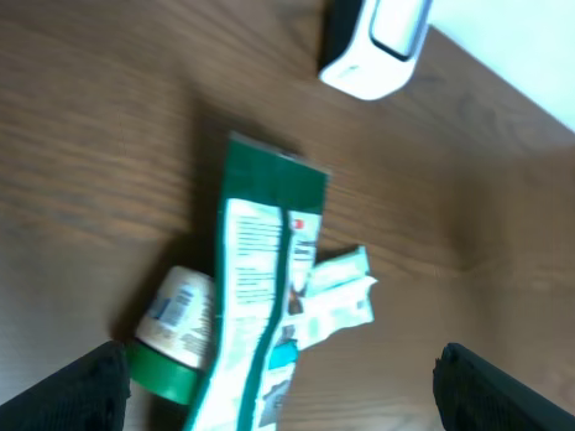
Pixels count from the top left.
Prompt: If paint floods the photo upward from the bottom, does the barcode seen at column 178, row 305 stay clear of it longer than the teal packet seen at column 271, row 203?
Response: no

Prompt: Turn this photo 90° to the right: does the teal packet seen at column 271, row 203 end up below or above the barcode?
Response: below

Prompt: Does a push to the left in the image carry the teal packet seen at column 271, row 203 toward or away from the barcode?
Response: toward

